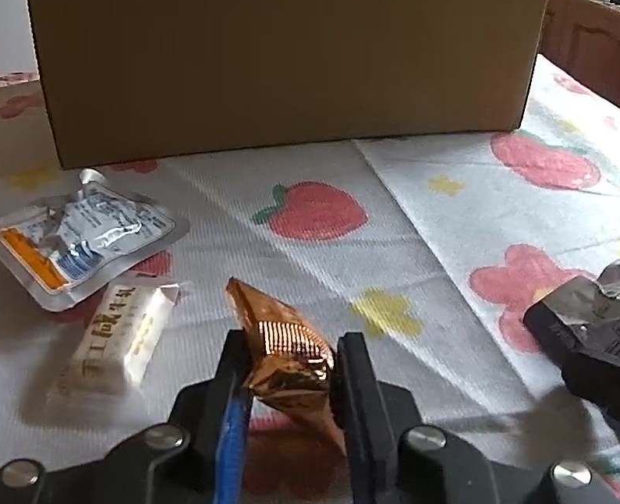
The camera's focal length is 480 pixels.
- Any idea how far the copper foil packet at column 283, row 347 is from point column 312, row 245?
[A] 47.1 centimeters
[B] 22.0 centimeters
[C] 10.3 centimeters
[D] 4.8 centimeters
- C
- Any idea how far point column 175, row 89 is from point column 107, row 114?
[A] 4.0 centimeters
[B] 2.0 centimeters
- A
- Any idea how far point column 249, row 491 is from point column 562, row 233?
[A] 9.5 centimeters
[B] 18.9 centimeters
[C] 4.8 centimeters
- B
- Any idea how far point column 206, row 78 is from point column 596, row 163?
[A] 25.7 centimeters
[B] 17.7 centimeters
- A
- What distance separates the copper foil packet at column 283, row 347 from the camera?
[A] 10.5 centimeters
[B] 6.2 centimeters
[C] 17.7 centimeters
- A
- How far is point column 206, row 78 from me, looking through this camera?
[A] 11.0 centimeters
[B] 5.2 centimeters
[C] 49.7 centimeters
[D] 23.4 centimeters
- D
- Checking: how far is point column 107, row 114 from my camera right now?
[A] 23.2 centimeters
[B] 6.1 centimeters
[C] 11.9 centimeters
[D] 45.2 centimeters
- A
